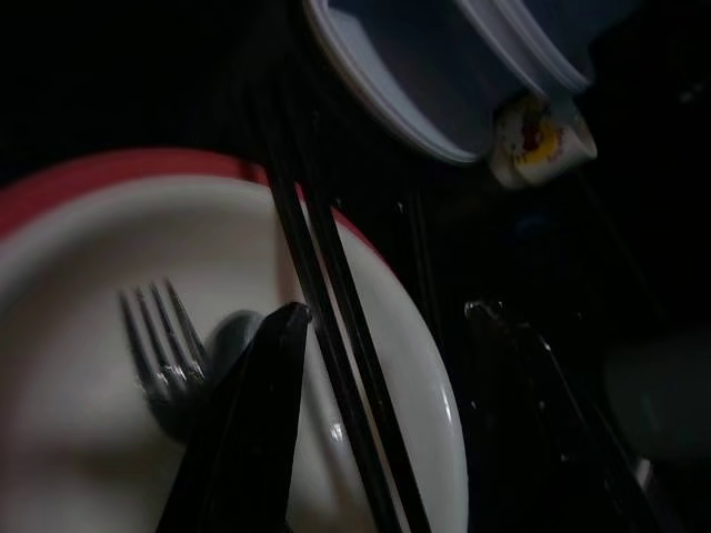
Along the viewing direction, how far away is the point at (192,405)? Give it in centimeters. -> Roughly 12.2 cm from the viewpoint.
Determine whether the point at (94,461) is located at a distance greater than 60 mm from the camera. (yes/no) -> yes
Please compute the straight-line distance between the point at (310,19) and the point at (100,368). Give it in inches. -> 10.3 in or so.
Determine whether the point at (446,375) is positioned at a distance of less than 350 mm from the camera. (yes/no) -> yes
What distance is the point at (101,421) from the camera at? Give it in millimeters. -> Depth: 109 mm.
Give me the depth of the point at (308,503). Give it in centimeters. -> About 13.9 cm from the camera.
